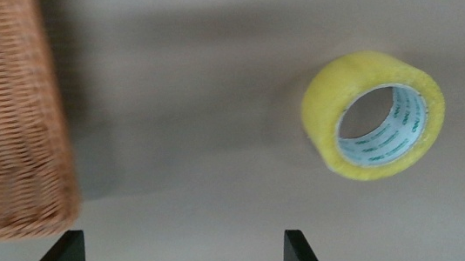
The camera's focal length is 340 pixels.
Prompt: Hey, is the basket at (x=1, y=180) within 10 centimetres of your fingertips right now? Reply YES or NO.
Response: NO

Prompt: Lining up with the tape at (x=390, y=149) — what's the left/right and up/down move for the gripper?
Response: right: 18.2 centimetres; up: 1.2 centimetres

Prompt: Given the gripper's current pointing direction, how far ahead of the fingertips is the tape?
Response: 15.0 centimetres

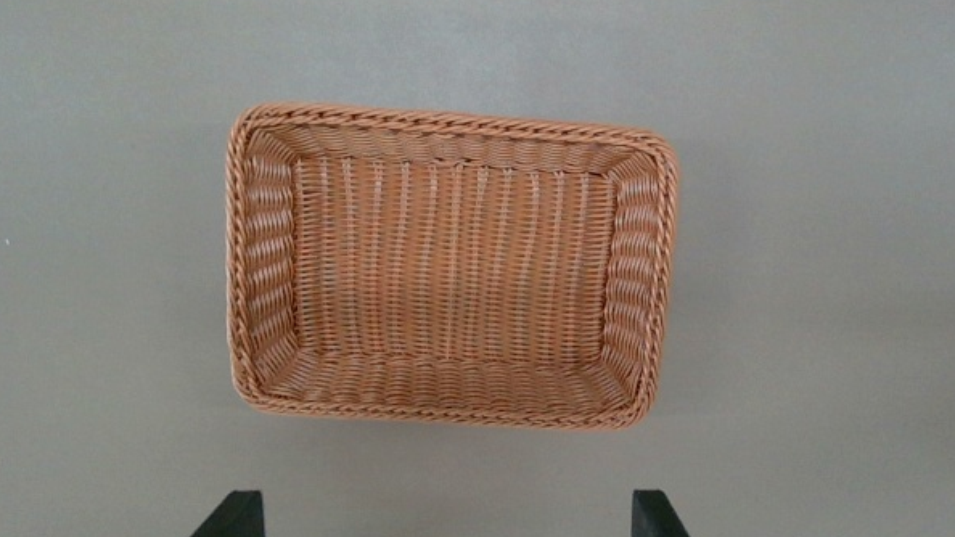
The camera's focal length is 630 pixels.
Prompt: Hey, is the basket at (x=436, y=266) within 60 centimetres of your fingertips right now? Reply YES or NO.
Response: YES

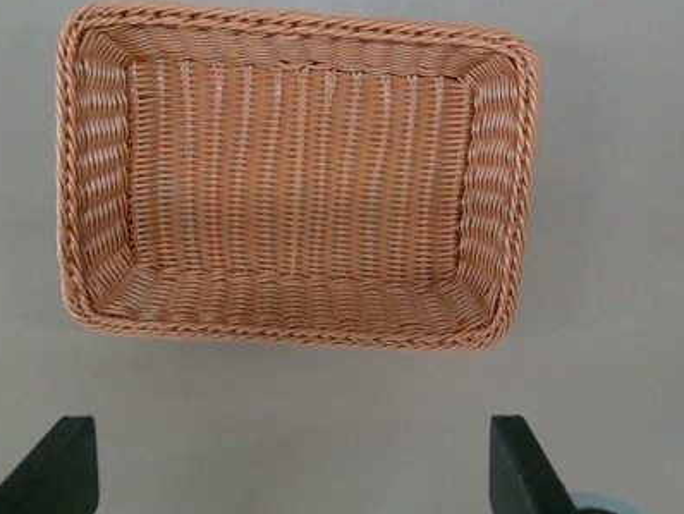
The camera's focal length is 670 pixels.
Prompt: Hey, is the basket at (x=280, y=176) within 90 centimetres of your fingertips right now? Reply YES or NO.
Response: YES

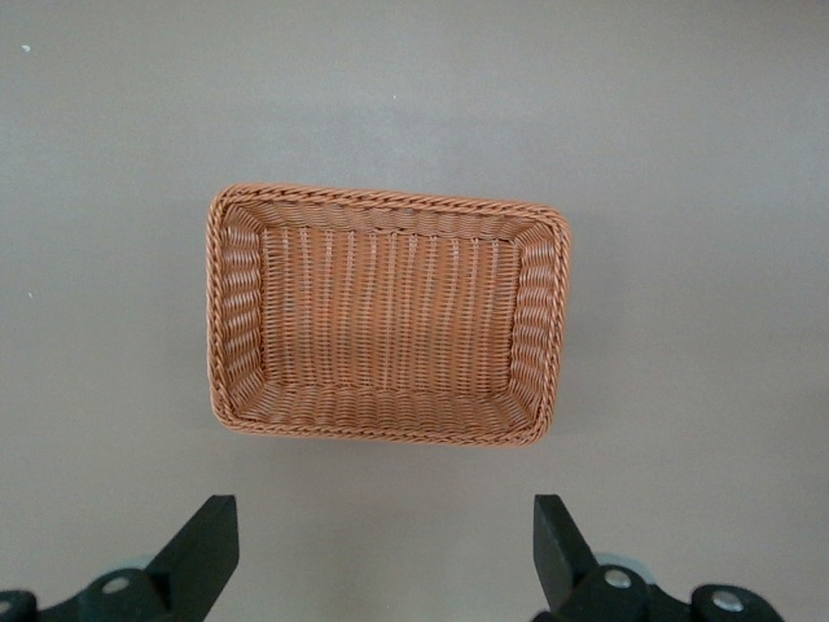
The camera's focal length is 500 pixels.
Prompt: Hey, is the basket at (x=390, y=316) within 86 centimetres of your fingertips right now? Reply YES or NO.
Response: YES

